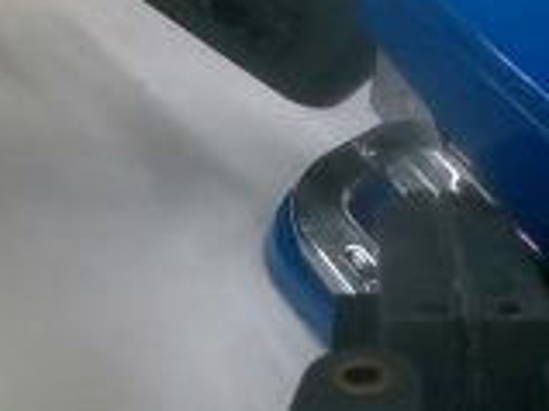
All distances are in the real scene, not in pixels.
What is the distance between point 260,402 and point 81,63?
9.0 centimetres

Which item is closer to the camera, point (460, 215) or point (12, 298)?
point (460, 215)

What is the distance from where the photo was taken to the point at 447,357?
72mm

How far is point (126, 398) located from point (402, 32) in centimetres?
7.1

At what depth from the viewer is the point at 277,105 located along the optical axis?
16.2 cm

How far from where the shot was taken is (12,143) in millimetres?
158

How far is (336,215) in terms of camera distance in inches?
4.86

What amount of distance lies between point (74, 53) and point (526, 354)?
134 mm

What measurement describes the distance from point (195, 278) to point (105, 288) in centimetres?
1.5

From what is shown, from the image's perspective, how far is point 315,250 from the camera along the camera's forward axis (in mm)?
122

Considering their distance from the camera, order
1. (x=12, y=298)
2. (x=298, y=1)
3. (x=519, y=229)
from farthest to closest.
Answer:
(x=12, y=298)
(x=298, y=1)
(x=519, y=229)

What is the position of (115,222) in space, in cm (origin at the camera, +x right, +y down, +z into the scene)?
(-2.9, 0.3, 14.4)

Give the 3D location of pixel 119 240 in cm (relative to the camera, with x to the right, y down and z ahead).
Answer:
(-2.8, 0.6, 14.2)

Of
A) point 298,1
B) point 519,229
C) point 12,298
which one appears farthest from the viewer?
point 12,298

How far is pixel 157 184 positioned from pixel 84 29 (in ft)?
0.169

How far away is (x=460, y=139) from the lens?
87mm

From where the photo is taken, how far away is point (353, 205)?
0.406 ft

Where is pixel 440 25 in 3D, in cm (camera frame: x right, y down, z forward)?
(2.1, -2.2, 9.1)

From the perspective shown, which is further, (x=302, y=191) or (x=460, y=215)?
(x=302, y=191)

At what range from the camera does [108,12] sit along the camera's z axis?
18.3cm

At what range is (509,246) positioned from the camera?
0.081 m

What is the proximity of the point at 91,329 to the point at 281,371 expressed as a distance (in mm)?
33
